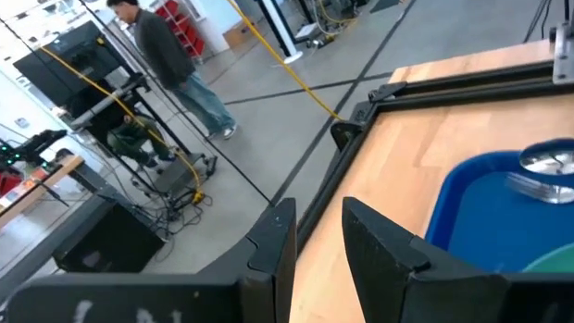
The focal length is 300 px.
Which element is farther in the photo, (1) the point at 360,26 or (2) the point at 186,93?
(1) the point at 360,26

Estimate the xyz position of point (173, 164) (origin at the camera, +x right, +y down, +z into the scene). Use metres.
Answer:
(-1.139, 0.028, 3.023)

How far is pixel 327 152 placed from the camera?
2185mm

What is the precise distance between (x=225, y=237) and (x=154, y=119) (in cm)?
154.9

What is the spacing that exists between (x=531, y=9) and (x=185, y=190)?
10.375 ft

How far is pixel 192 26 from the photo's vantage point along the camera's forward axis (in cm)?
598.2

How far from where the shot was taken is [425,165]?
454 millimetres

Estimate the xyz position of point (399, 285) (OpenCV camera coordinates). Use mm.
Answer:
(24, 26, 62)

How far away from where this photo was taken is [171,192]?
8.922 feet

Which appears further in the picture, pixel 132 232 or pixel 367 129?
pixel 132 232

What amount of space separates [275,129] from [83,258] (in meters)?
1.809

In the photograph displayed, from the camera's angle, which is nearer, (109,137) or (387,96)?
(387,96)

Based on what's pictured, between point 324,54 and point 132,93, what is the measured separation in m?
2.344

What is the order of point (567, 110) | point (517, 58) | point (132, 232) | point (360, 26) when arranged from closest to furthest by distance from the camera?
point (567, 110) < point (517, 58) < point (132, 232) < point (360, 26)

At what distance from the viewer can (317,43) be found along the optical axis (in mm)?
4130

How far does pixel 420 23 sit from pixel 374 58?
64.7 centimetres

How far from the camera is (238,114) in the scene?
3674 mm

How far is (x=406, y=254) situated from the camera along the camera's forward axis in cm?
6.5

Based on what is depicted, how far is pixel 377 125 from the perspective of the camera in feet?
1.940

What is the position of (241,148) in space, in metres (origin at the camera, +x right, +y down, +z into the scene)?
(-0.449, -0.127, 2.950)

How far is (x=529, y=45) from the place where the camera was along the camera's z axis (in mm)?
539

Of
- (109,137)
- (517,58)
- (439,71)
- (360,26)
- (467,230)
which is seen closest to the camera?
(467,230)

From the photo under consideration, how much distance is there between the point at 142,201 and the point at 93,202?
74.6cm
